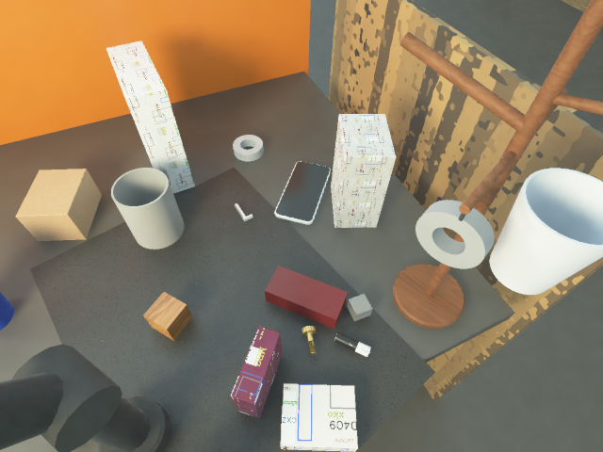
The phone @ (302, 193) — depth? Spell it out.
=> seventy-one centimetres
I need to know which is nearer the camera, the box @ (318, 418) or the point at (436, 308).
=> the box @ (318, 418)
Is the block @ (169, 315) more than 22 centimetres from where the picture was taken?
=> yes
